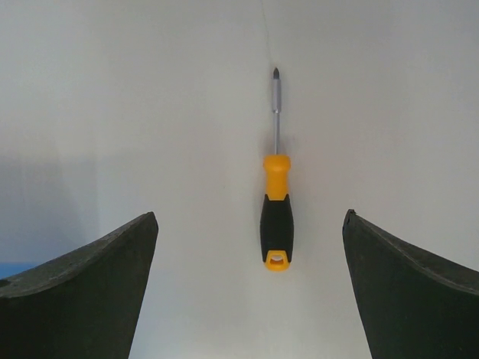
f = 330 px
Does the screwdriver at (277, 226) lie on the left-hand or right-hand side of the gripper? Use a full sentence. To bring the tool in line with the screwdriver at (277, 226), nudge it right.
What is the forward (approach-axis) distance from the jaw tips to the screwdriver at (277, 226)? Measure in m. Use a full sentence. Only counting the approach direction, the screwdriver at (277, 226) is forward of the fingertip plane by 0.074 m.
